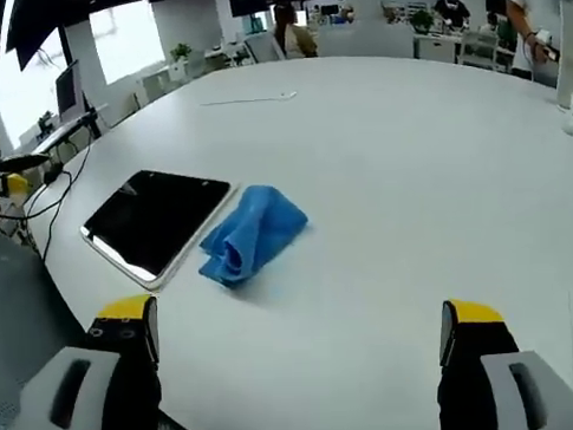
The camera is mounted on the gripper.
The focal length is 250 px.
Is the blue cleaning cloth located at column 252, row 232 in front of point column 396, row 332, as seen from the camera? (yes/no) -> no
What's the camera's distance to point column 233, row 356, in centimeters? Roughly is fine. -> 15 cm
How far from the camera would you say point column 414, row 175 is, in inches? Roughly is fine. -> 10 in
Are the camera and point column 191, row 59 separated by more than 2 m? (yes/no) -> yes
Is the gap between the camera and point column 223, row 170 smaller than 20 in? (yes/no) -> yes
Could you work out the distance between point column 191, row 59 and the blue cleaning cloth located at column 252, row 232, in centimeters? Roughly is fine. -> 416 cm
